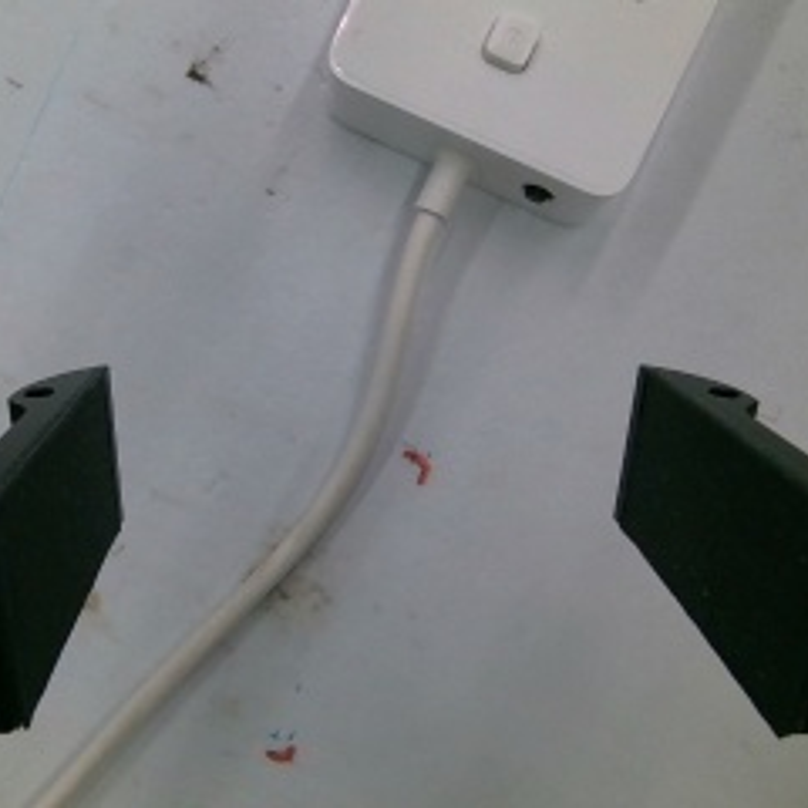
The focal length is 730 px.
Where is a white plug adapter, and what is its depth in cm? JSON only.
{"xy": [523, 82], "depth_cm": 18.7}
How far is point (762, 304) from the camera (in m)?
0.211
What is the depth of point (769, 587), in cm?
8.0
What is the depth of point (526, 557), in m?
0.216
